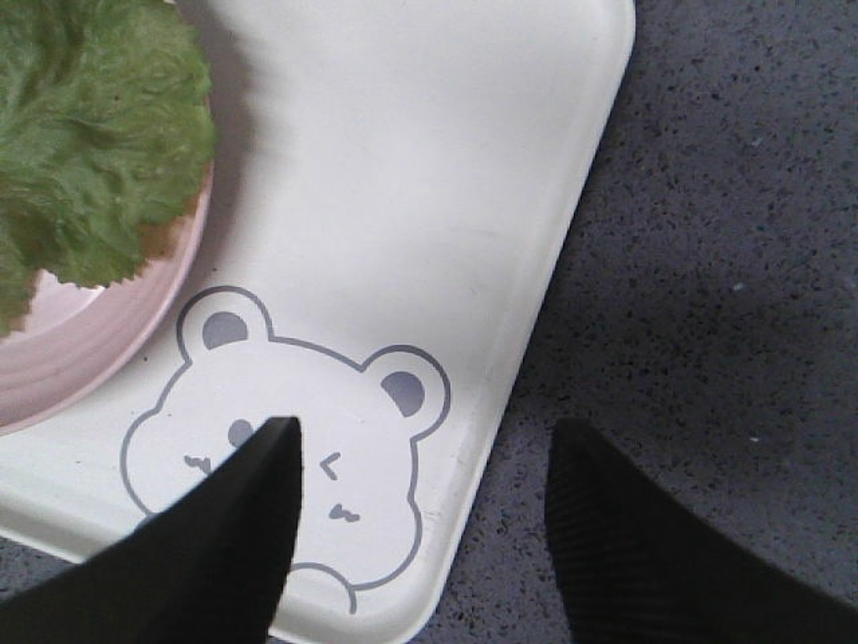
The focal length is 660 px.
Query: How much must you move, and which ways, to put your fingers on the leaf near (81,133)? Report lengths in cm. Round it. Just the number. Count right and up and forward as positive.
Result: -12, 4, 13
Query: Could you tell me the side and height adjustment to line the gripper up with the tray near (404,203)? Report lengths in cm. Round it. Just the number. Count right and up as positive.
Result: -1, 2
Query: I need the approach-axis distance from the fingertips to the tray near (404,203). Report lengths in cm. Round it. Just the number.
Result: 14
